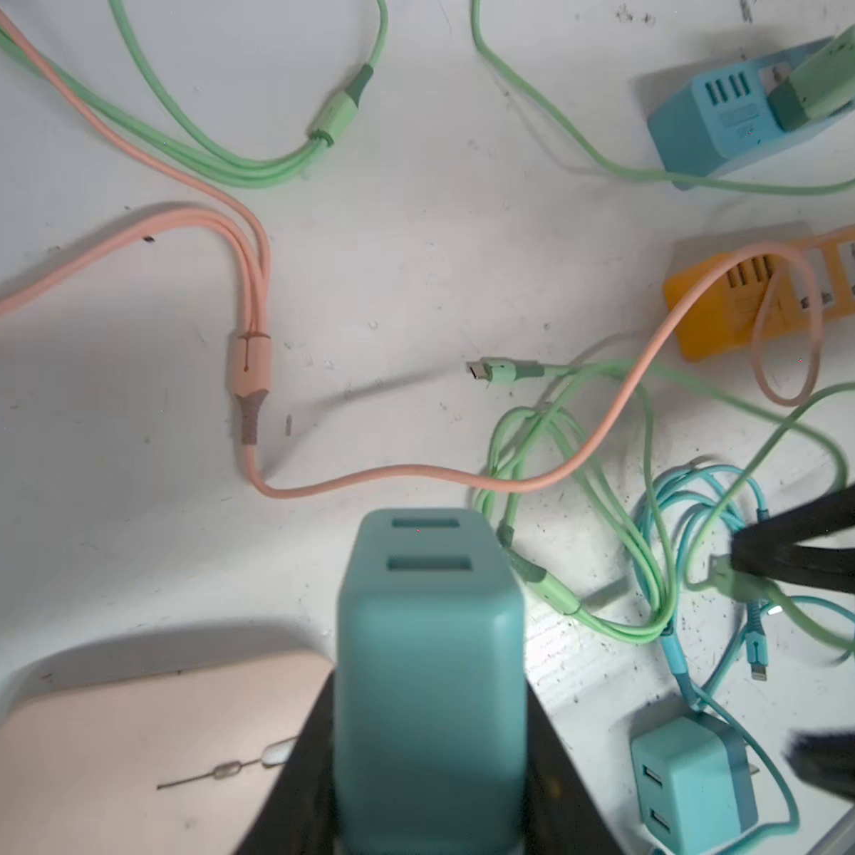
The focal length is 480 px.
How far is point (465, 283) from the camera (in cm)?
23.5
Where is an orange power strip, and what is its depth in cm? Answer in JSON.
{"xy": [851, 262], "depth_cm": 29.2}
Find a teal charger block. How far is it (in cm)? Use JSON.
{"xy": [428, 740], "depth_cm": 6.3}
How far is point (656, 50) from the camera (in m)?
0.305
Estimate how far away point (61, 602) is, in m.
0.165
